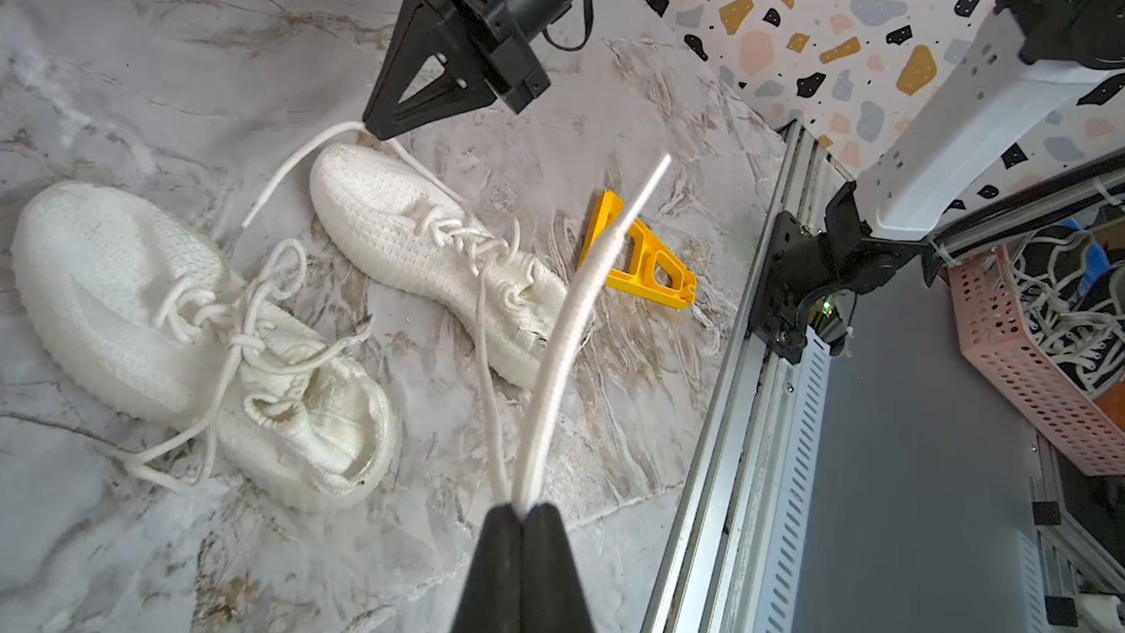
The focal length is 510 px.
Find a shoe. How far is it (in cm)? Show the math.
Position in the image: (144, 313)
Opposite edges: (23, 303), (392, 411)
Size in the image = sqrt((392 - 23)^2 + (411 - 303)^2) = 384 px
Real size: about 20.1 cm
Depth = focal length * real size / size in the image = 510 * 20.1 / 384 = 26.7 cm
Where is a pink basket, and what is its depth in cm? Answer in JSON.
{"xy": [1000, 348], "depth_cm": 68.6}
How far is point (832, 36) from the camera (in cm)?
70.7
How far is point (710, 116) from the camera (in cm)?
69.2
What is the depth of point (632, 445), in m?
0.43
